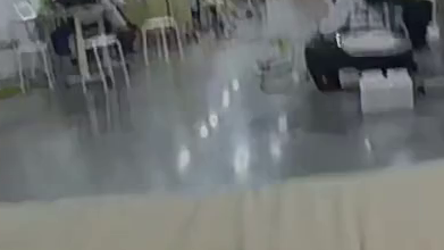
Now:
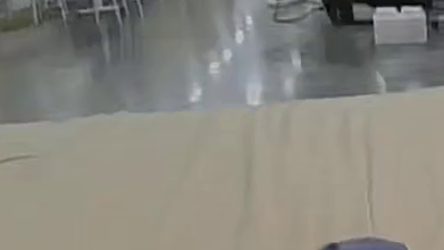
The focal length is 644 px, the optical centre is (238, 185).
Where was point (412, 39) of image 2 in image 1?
[399, 104]
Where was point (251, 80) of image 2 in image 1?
[239, 146]
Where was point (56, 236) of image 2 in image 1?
out of view
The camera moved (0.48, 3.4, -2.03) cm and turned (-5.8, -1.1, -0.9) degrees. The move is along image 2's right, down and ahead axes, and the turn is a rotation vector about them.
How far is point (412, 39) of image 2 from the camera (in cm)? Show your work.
In image 1: (399, 104)
Lens distortion: too large to triangulate
Estimated depth ≈ 356.1 cm
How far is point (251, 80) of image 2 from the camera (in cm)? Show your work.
In image 1: (239, 146)
Lens distortion: small
Corrected for the turn = (239, 146) rotated by (5.8, 1.1, 0.9) degrees = (253, 80)
Parallax in x = 253 - 251 = 2 px, too small to triangulate
Estimated depth ≈ 331.4 cm
